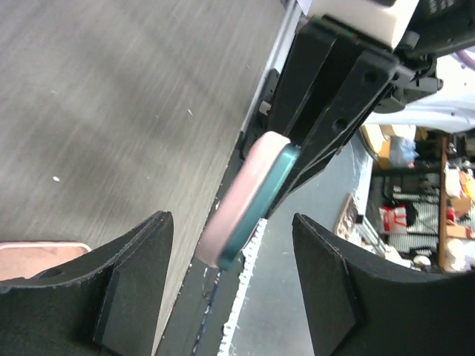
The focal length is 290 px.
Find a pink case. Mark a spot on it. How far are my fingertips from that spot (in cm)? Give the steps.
Where the fingertips would meet: at (231, 215), depth: about 14.9 cm
Pink case: at (268, 147), depth: about 13.6 cm
Forward = object depth - fingertip depth = 13.6 - 14.9 = -1.3 cm
Right of the fingertips: about 1.7 cm
Down from the fingertips: about -3.3 cm
Total distance = sqrt(forward^2 + right^2 + down^2) = sqrt((-1.3)^2 + 1.7^2 + (-3.3)^2) = 3.9 cm
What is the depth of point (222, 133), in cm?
44.1
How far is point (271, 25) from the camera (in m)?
0.554
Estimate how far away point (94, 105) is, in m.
0.298
